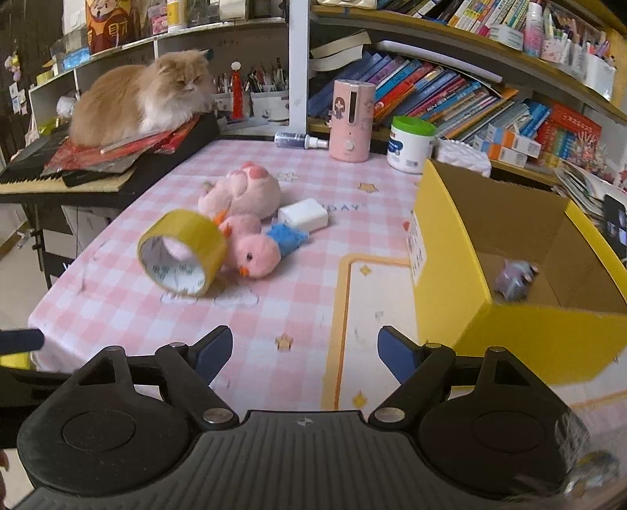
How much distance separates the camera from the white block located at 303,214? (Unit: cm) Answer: 36.7 centimetres.
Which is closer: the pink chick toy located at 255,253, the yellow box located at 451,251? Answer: The yellow box.
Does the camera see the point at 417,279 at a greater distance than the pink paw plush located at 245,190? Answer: Nope.
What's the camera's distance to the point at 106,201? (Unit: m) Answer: 0.478 metres.
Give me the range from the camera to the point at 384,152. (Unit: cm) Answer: 63.6 centimetres.
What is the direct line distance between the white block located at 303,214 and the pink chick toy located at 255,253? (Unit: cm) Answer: 10.4 centimetres.
